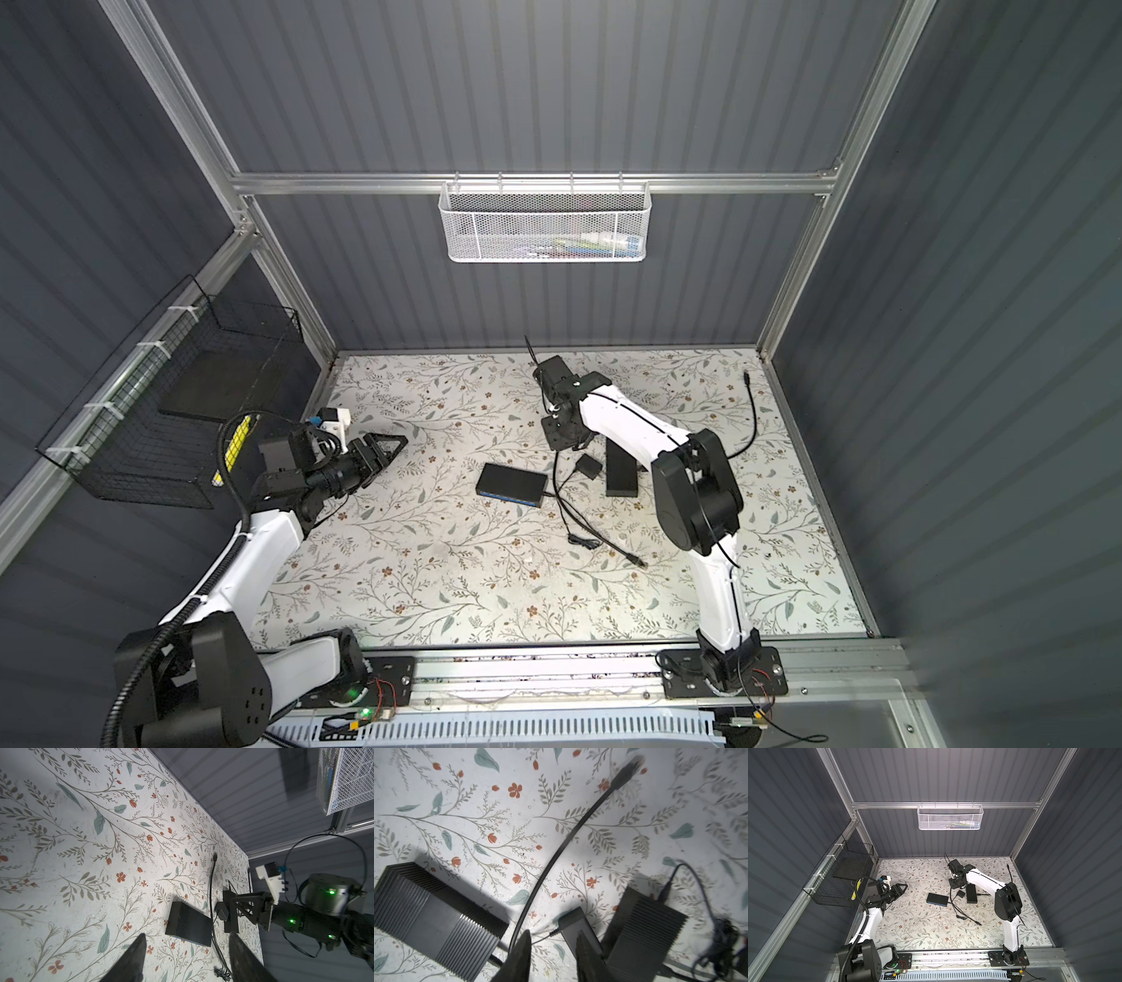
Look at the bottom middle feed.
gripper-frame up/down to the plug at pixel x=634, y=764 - up: 115 millimeters
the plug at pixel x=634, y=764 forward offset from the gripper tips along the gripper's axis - 129 millimeters
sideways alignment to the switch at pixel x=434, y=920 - left: 130 millimeters
